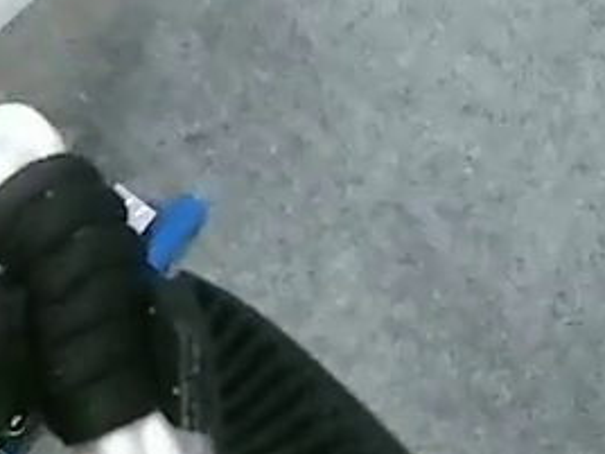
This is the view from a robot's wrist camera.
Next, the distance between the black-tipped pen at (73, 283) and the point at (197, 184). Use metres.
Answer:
Roughly 0.196 m in a straight line.
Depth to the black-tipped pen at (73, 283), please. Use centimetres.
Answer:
It's 12.6 cm away.
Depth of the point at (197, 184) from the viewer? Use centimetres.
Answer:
It's about 32.0 cm away.
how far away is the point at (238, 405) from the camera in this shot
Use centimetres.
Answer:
Roughly 10.9 cm.
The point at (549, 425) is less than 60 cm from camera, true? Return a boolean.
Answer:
true
